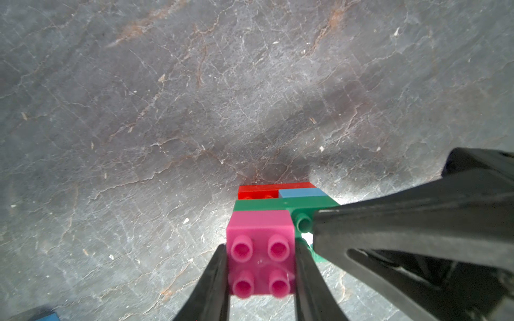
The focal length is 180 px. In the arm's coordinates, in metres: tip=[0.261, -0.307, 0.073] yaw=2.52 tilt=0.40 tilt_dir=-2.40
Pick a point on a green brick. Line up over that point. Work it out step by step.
Green brick: at (284, 204)
Going straight down, the gripper lands at: (259, 257)
Error right in the image ~ 0.016 m
Error up in the image ~ 0.022 m
Image right, in the arm's axes = (cos(yaw), sin(yaw)) = (cos(2.52), sin(2.52)) = (-0.813, 0.582)
Image up, in the arm's axes = (-sin(yaw), cos(yaw)) = (-0.582, -0.813)
Move = error right * image right + error up * image up = 0.016 * (-0.813, 0.582) + 0.022 * (-0.582, -0.813) = (-0.026, -0.009) m
Goal = tip + move = (0.261, -0.307) + (-0.026, -0.009) = (0.235, -0.316) m
Length of the move = sqrt((-0.026)**2 + (-0.009)**2) = 0.028 m
Lined up before moving (within 0.02 m)? 0.028 >= 0.02, so no
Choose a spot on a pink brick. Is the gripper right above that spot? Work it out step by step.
Pink brick: at (260, 230)
Going straight down, the gripper lands at: (259, 257)
Error right in the image ~ -0.001 m
Error up in the image ~ 0.020 m
Image right, in the arm's axes = (cos(yaw), sin(yaw)) = (cos(2.52), sin(2.52)) = (-0.813, 0.582)
Image up, in the arm's axes = (-sin(yaw), cos(yaw)) = (-0.582, -0.813)
Move = error right * image right + error up * image up = -0.001 * (-0.813, 0.582) + 0.020 * (-0.582, -0.813) = (-0.011, -0.017) m
Goal = tip + move = (0.261, -0.307) + (-0.011, -0.017) = (0.250, -0.324) m
Length of the move = sqrt((-0.011)**2 + (-0.017)**2) = 0.02025 m
Lined up (within 0.02 m)? 0.02025 >= 0.02, so no
